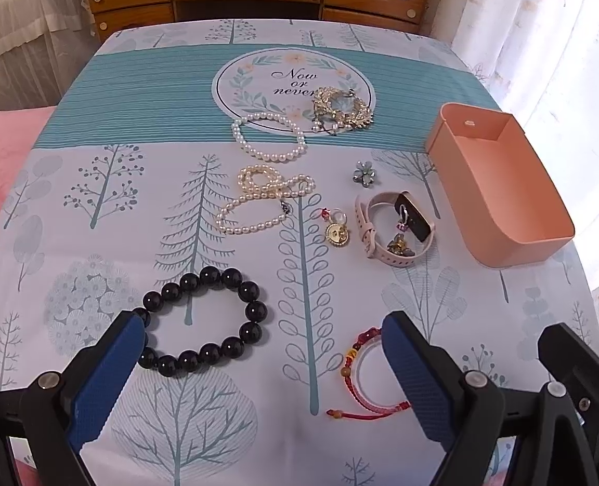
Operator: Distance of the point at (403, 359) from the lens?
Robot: Approximately 10.0 centimeters.
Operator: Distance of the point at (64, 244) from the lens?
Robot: Approximately 22.7 centimeters.
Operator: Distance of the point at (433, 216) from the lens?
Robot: Approximately 28.2 centimeters.
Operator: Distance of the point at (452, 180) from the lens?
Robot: Approximately 28.6 centimeters.
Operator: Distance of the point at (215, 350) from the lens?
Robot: Approximately 19.6 centimeters.
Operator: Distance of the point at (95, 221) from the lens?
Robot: Approximately 24.2 centimeters.
